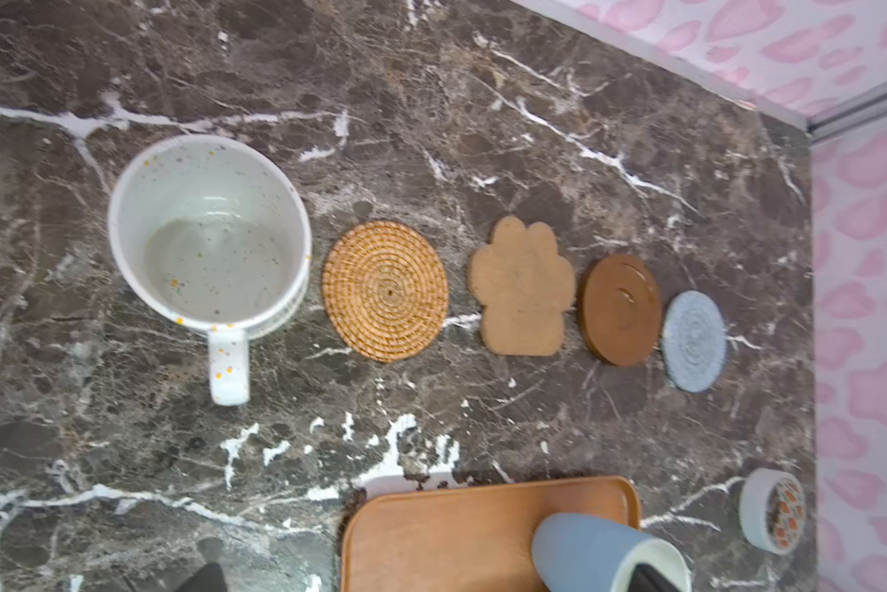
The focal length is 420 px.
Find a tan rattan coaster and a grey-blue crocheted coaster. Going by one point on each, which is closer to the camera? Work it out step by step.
Tan rattan coaster: at (385, 291), depth: about 34.0 cm
Grey-blue crocheted coaster: at (692, 341), depth: about 47.9 cm
Depths: 34.0 < 47.9
Answer: tan rattan coaster
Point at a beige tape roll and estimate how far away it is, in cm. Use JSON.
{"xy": [771, 510], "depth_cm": 50.5}
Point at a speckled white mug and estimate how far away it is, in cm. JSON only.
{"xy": [211, 235], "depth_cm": 28.1}
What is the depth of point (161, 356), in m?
0.282
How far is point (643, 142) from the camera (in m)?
0.469
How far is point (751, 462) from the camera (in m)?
0.525
